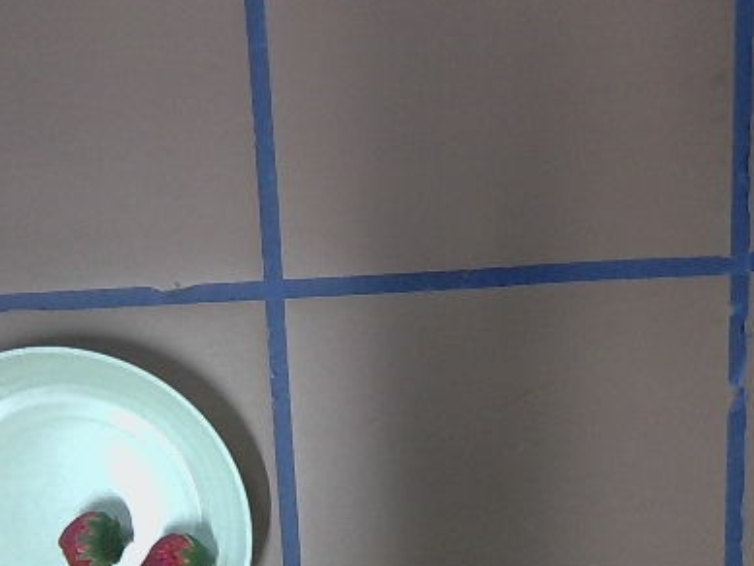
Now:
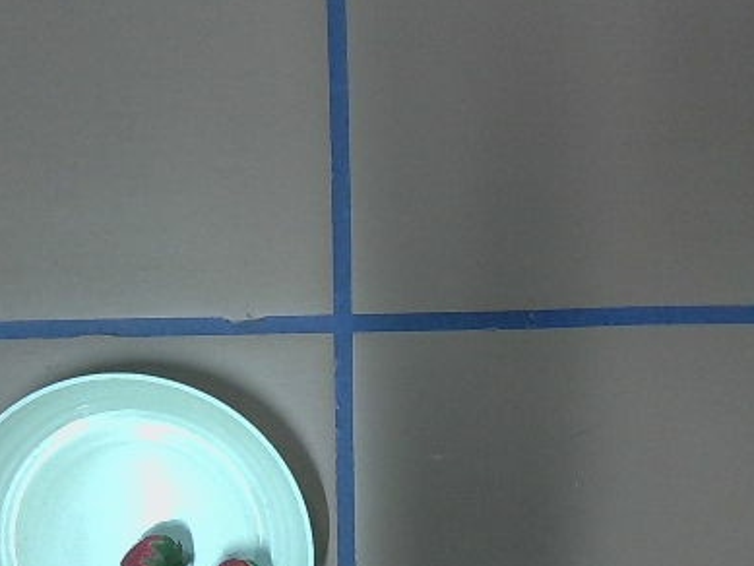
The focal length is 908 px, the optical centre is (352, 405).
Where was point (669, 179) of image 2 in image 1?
[604, 128]
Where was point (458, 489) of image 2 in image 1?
[399, 456]
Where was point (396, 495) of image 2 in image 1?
[336, 464]
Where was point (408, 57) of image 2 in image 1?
[328, 10]
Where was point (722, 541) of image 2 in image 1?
[673, 502]
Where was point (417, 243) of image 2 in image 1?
[346, 204]
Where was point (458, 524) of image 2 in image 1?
[401, 492]
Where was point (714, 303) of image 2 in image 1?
[655, 256]
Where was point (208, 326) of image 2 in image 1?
[136, 297]
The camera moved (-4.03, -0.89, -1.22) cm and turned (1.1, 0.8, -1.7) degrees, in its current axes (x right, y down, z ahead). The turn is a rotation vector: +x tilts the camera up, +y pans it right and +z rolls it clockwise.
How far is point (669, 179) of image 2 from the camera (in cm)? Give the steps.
Same point in image 1: (604, 128)
Lens distortion: small
Without the rotation = (604, 128) rotated by (-1.1, -0.8, 1.7) degrees = (597, 155)
Shift in x = 597 - 669 = -72 px
Pixels from centre = 597 - 352 = 245 px
Depth = (focal length * move right - pixels from centre * move ahead) / shift = (908 * (-4.03) - 245 * (-1.22)) / (-72) = (-3659.24 - (-298.9)) / (-72) = -3360.34 / (-72) = 46.7 cm
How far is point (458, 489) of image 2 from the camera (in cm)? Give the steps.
Same point in image 1: (399, 456)
Lens distortion: small
Without the rotation = (399, 456) rotated by (-1.1, -0.8, 1.7) degrees = (385, 475)
Shift in x = 385 - 458 = -73 px
Pixels from centre = 385 - 352 = 33 px
Depth = (focal length * move right - pixels from centre * move ahead) / shift = (908 * (-4.03) - 33 * (-1.22)) / (-73) = (-3659.24 - (-40.26)) / (-73) = -3618.98 / (-73) = 49.6 cm
